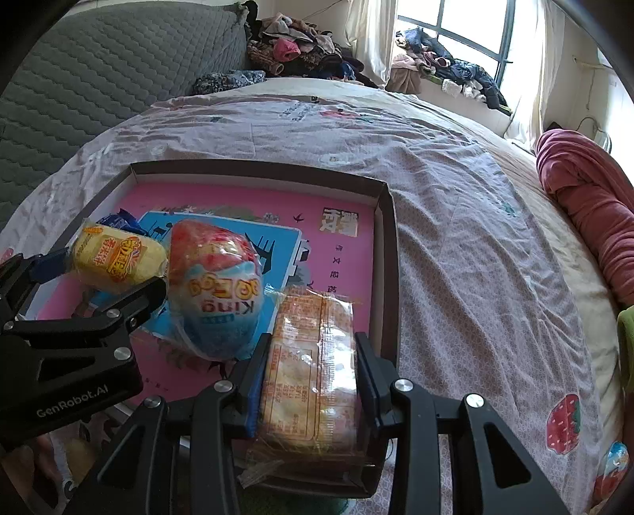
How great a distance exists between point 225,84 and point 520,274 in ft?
3.735

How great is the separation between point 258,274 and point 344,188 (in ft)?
0.444

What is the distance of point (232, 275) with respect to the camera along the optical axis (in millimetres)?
107

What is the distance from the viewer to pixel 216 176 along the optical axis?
0.732 feet

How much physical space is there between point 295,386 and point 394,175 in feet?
0.841

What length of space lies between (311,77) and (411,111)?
0.934 metres

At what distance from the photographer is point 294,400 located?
78 millimetres

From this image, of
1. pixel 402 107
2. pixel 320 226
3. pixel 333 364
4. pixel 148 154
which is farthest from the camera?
pixel 402 107

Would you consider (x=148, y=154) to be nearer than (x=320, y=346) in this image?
No

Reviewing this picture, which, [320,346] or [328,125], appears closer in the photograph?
[320,346]

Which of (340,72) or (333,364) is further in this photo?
(340,72)

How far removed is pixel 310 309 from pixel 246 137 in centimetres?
30.3

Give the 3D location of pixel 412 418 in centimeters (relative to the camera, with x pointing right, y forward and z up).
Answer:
(2.8, 5.7, -4.0)

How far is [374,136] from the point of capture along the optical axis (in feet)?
1.070

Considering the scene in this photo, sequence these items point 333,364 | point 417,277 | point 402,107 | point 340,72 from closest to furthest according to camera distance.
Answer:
point 333,364 → point 417,277 → point 402,107 → point 340,72

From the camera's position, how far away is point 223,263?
107mm

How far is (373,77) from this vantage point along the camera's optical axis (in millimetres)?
1448

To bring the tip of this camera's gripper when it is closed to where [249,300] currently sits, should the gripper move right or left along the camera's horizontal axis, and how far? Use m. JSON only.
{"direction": "left", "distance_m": 0.032}

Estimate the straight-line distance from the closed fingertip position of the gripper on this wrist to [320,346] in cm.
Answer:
3.4

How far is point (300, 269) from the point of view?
171 millimetres

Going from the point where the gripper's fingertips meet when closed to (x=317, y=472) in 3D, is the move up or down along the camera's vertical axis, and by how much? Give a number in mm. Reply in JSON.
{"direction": "down", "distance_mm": 55}

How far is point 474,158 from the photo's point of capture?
37.1cm

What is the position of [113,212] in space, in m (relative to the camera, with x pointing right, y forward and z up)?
(-0.231, 0.201, 0.074)

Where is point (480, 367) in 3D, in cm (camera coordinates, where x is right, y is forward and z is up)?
(11.3, 12.9, -6.1)

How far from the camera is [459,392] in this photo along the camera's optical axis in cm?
12.1

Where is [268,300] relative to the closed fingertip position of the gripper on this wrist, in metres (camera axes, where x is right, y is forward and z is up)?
(-0.029, 0.017, 0.022)

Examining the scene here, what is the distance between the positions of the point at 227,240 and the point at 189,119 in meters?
0.459
